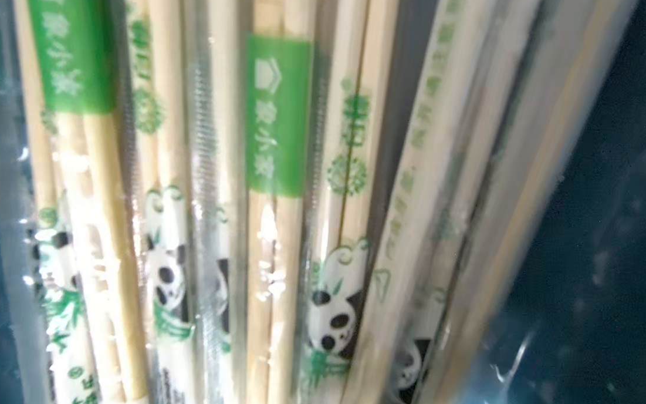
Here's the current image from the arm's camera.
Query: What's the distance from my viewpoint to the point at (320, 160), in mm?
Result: 76mm
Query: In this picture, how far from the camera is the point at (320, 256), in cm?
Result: 8.3cm
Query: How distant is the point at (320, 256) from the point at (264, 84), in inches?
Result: 1.3in
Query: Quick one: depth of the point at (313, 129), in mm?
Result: 74mm
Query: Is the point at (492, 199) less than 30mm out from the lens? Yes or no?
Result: No
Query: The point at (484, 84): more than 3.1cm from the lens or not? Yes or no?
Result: Yes
